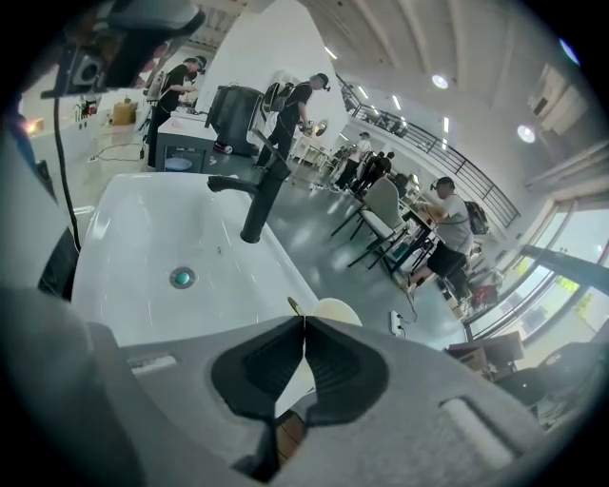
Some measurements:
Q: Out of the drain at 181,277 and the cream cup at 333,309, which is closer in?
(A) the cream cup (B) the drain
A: A
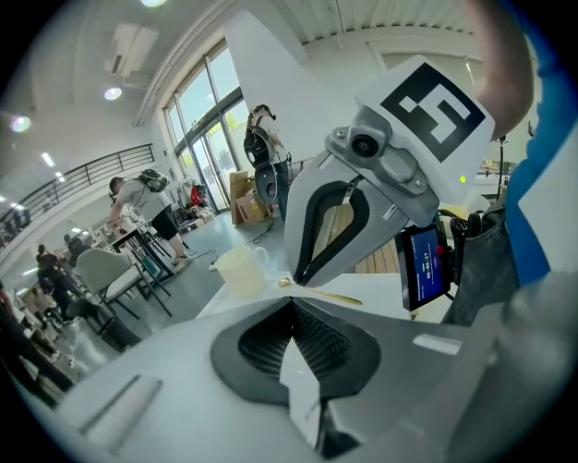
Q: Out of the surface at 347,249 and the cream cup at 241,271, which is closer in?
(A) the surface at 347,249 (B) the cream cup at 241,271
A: A
